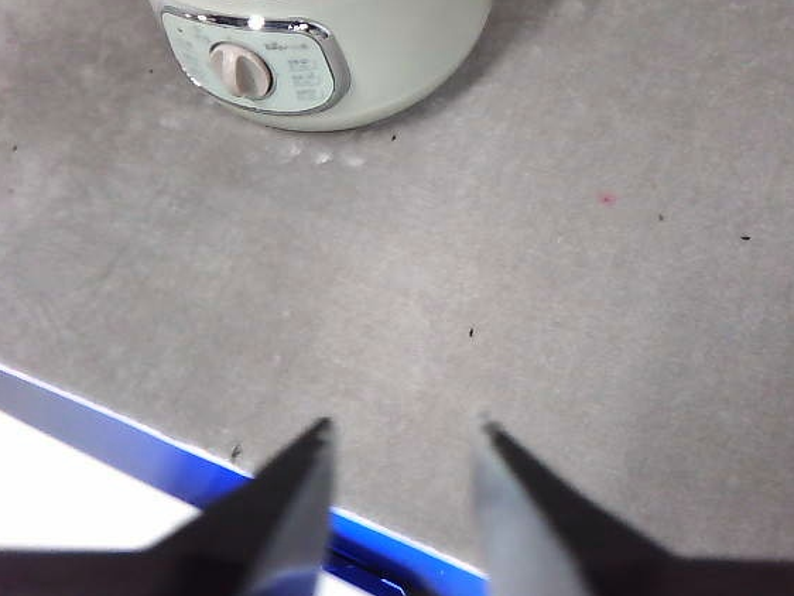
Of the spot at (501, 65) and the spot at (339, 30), the spot at (501, 65) is lower.
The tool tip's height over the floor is 249 millimetres.
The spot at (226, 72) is 87 millimetres above the floor.
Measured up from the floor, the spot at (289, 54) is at 96 millimetres.
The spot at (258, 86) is 76 millimetres above the floor.
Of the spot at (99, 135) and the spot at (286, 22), the spot at (286, 22) is higher.
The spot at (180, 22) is 105 millimetres above the floor.
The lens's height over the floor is 373 millimetres.
